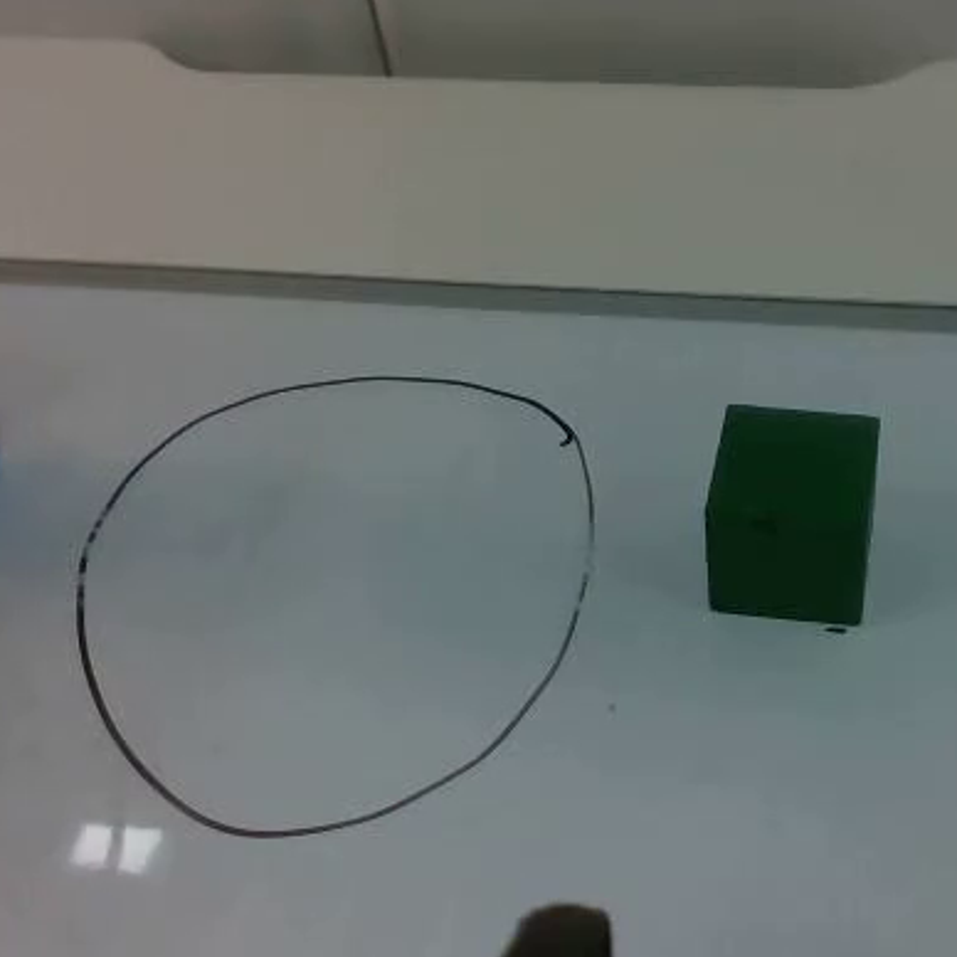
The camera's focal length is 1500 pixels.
The span of the green cube at (795, 516) from edge to edge is 5.0 cm.
The range from the camera to the green cube at (795, 516) is 45.1 cm.
